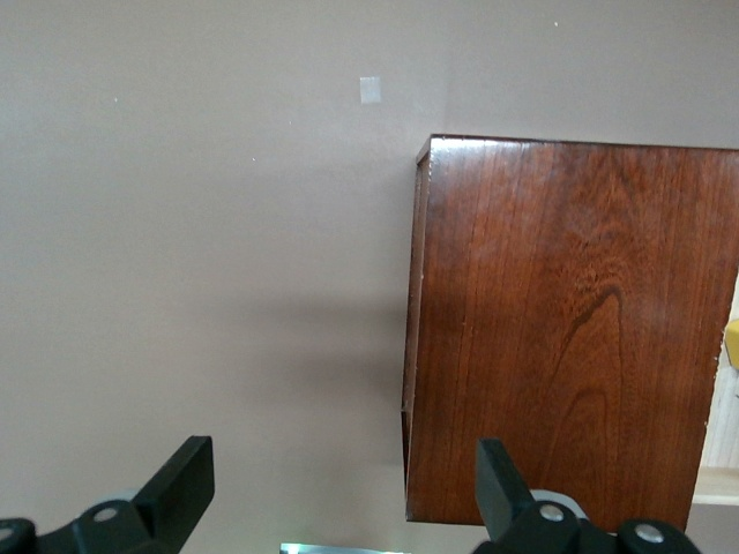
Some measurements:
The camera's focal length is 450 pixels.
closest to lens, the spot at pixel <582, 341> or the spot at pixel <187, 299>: the spot at pixel <582, 341>
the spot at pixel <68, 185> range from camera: 568 mm
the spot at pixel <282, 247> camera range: 575 mm
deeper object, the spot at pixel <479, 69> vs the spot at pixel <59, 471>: the spot at pixel <59, 471>
